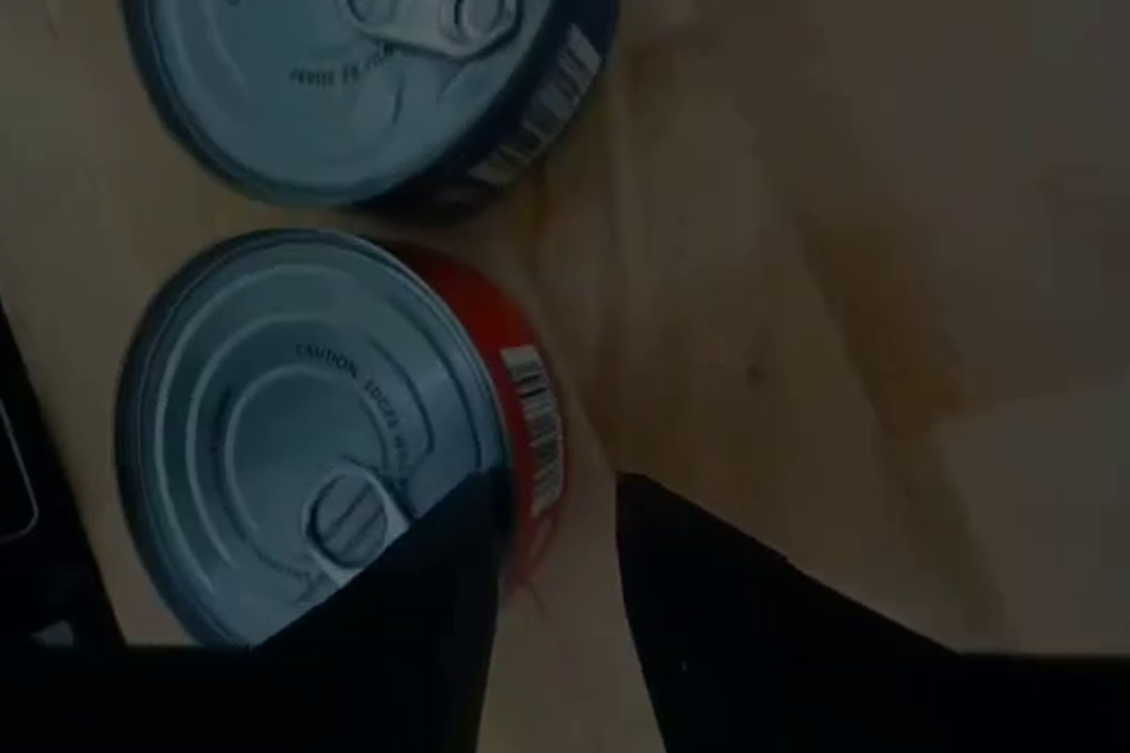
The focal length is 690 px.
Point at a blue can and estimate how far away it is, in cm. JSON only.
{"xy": [373, 75], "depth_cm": 10.5}
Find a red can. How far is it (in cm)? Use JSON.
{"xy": [307, 434], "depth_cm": 12.1}
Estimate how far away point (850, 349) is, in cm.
11.2
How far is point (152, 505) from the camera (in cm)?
13.2
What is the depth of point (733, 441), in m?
0.12
